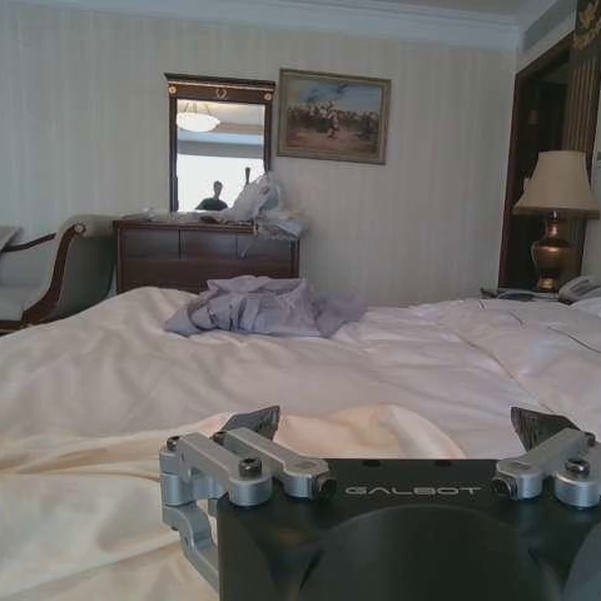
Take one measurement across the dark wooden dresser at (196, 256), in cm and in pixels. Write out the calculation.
Actual span ≈ 112.2 cm
Edge pixels: (118, 256), (298, 256)
Span in pixels = 298 - 118 = 180 px
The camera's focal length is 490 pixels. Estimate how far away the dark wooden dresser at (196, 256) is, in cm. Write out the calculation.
Depth = focal length × actual span / span in pixels = 490 × 112.2 / 180 = 305.4 cm
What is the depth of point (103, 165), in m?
3.418
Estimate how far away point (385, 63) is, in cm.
356.1
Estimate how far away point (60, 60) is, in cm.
329.4
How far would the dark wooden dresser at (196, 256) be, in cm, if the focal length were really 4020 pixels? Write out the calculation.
Depth = focal length × actual span / span in pixels = 4020 × 112.2 / 180 = 2505.8 cm
